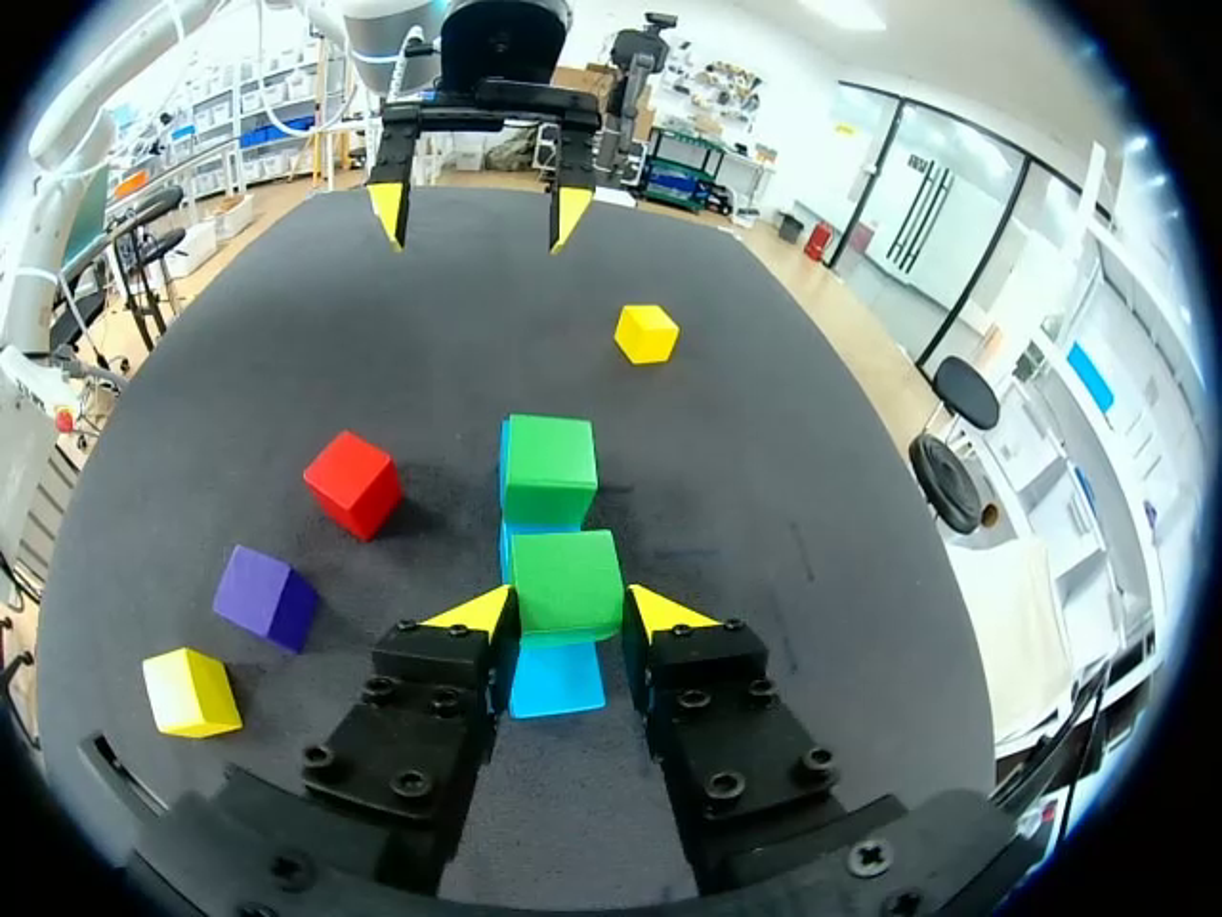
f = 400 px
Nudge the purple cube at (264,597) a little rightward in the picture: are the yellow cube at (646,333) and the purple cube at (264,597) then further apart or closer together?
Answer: Closer together
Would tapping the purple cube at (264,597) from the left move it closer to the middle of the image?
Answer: Yes
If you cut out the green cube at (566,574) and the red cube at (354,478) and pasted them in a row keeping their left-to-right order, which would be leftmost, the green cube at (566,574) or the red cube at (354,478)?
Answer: The red cube
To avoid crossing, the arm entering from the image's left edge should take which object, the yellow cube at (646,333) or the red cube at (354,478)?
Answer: The red cube
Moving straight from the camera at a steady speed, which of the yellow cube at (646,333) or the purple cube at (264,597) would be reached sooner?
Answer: The purple cube
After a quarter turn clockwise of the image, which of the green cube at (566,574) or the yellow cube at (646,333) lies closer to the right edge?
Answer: The yellow cube
